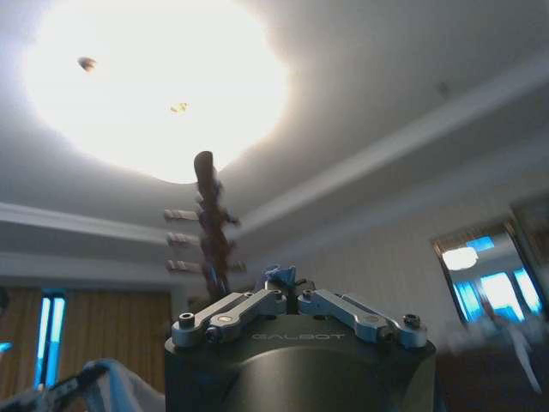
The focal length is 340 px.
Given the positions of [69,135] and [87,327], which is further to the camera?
[87,327]

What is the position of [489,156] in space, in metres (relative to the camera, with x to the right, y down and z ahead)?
(2.132, -0.507, 3.232)

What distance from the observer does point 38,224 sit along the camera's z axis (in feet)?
10.20

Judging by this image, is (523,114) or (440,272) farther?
(440,272)

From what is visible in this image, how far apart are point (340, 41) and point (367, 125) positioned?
0.93 metres

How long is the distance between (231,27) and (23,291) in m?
4.34

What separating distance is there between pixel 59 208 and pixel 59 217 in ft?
0.52

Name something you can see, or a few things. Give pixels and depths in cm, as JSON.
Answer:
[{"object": "coat stand", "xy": [209, 223], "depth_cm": 108.5}]

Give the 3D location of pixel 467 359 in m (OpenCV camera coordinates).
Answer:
(1.598, 1.218, 2.682)

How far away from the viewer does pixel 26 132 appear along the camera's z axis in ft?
7.16

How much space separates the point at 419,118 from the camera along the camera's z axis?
2.71 meters

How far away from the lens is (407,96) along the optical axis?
7.991 ft

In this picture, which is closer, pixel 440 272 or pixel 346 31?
pixel 346 31

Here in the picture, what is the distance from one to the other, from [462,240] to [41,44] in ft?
11.88

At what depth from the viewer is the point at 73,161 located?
253.6cm

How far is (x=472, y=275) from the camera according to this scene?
3159mm

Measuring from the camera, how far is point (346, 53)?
199.1 centimetres

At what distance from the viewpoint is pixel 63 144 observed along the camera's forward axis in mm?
2343
